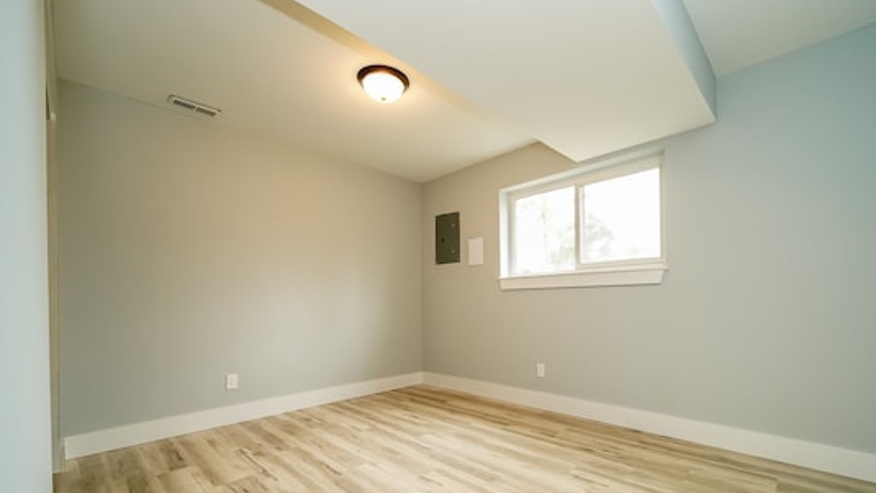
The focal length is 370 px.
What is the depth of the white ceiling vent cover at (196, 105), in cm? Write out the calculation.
Endpoints: (167, 98), (218, 114)
True span ≈ 36.9 cm
Span in the image = √((218 − 167)² + (114 − 98)²) = 53 px
Distance = focal length × true span / span in the image = 370 × 36.9 / 53 = 257.6 cm
